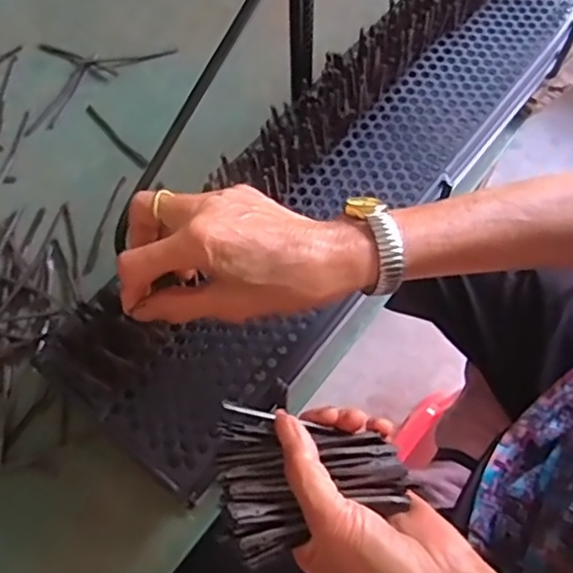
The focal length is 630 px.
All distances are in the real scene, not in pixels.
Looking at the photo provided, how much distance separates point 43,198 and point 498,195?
414mm

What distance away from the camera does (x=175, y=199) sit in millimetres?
386

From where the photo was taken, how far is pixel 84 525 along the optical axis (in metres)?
0.496

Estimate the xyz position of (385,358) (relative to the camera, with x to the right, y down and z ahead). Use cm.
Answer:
(18.0, 11.9, 114.6)

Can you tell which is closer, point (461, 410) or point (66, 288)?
point (66, 288)

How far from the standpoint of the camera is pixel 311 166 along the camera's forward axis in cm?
50.5

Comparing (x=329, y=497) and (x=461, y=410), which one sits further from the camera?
(x=461, y=410)

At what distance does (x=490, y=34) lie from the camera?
0.557 metres

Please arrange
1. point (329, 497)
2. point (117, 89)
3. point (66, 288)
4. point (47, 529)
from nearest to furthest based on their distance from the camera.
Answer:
point (329, 497)
point (47, 529)
point (66, 288)
point (117, 89)

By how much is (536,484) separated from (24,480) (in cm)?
39.8

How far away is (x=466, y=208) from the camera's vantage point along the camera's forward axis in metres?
0.381

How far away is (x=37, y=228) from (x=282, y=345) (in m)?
0.263

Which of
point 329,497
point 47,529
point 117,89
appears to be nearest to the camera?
point 329,497

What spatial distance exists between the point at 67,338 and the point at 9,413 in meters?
0.126

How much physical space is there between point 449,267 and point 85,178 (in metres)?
0.375

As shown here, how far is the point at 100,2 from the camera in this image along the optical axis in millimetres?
701

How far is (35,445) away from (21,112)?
12.91 inches

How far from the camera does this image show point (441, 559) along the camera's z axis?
13.26 inches

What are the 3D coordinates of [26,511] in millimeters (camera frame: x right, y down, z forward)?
(-188, 159, 499)

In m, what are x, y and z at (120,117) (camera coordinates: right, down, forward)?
(-0.165, -0.174, 0.628)

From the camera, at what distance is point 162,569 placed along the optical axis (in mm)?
484

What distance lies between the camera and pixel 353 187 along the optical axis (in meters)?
0.501

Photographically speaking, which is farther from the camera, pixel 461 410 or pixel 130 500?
pixel 461 410
